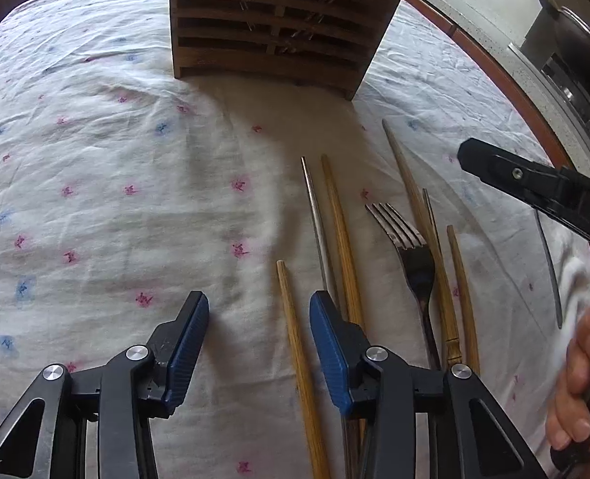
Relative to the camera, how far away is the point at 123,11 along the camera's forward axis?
0.212 m

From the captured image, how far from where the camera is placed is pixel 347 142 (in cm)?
18.8

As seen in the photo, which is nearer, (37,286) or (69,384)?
(69,384)

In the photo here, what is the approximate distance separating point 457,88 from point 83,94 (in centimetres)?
38.9

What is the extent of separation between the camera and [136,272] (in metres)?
0.119

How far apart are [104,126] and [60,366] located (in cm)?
14.7

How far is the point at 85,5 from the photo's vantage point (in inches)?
8.28

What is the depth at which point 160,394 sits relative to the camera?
63 mm

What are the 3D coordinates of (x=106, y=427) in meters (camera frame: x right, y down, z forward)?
(-0.039, 0.042, 0.045)

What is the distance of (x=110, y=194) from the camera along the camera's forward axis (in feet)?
0.425

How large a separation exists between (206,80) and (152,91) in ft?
0.131

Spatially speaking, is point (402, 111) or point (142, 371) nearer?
point (142, 371)

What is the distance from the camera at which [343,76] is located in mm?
196

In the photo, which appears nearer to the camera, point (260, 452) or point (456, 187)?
point (260, 452)

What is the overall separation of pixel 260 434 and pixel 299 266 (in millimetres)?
80

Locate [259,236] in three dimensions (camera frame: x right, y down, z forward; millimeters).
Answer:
(-17, -2, 143)

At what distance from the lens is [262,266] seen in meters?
0.137

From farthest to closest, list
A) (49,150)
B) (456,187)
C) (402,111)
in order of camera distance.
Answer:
(402,111) > (456,187) > (49,150)

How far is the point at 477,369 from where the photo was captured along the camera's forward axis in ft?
0.465

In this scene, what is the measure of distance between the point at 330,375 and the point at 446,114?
0.895ft

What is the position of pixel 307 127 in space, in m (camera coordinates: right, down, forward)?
(0.010, -0.073, 0.184)

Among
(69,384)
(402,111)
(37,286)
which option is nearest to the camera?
(69,384)
